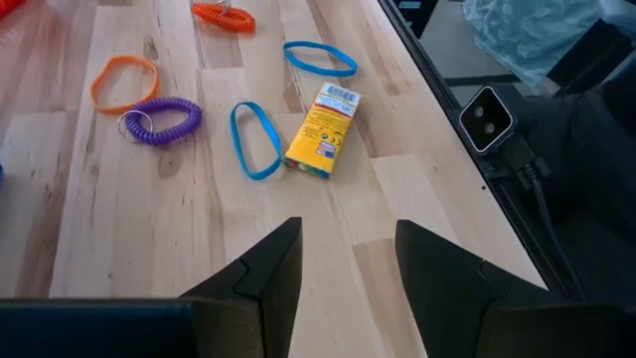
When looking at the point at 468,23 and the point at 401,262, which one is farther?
the point at 468,23

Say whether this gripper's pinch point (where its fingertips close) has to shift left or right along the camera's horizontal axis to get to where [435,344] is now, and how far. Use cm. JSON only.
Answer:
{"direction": "right", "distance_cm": 1.9}

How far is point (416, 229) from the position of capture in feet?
0.315

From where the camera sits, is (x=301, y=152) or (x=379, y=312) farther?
(x=301, y=152)

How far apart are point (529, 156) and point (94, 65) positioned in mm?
367

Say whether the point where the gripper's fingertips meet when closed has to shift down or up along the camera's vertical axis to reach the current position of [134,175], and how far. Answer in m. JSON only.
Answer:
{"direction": "up", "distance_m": 0.023}

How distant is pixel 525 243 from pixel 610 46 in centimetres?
205.7

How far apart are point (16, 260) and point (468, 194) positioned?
31.2 cm

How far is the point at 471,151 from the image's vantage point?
28.5cm

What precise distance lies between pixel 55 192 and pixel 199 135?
3.97 inches

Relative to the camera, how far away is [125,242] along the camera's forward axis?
7.93 inches

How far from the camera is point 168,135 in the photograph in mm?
239

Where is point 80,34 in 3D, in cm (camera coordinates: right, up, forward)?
(-22.1, 13.6, 29.4)

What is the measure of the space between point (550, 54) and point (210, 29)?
2.102m

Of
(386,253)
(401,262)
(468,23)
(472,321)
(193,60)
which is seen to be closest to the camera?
(472,321)

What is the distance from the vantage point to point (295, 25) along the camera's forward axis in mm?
352

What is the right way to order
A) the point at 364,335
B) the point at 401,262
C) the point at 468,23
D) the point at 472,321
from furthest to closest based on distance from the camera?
the point at 468,23 → the point at 364,335 → the point at 401,262 → the point at 472,321

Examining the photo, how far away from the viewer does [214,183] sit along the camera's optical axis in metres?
0.234

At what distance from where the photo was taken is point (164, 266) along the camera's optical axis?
19.8 centimetres

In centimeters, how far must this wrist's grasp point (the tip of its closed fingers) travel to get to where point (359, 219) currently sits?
12.8

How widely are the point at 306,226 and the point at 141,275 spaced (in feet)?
0.351

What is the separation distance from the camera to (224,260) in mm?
205

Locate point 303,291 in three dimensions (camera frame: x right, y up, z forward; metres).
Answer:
(-0.010, -0.070, 0.202)

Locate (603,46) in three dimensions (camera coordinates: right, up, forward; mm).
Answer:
(1464, 697, 1644)

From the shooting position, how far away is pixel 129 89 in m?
0.268

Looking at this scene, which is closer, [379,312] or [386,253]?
[379,312]

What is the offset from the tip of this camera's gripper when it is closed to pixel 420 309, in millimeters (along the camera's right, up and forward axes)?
(17, -16, -22)
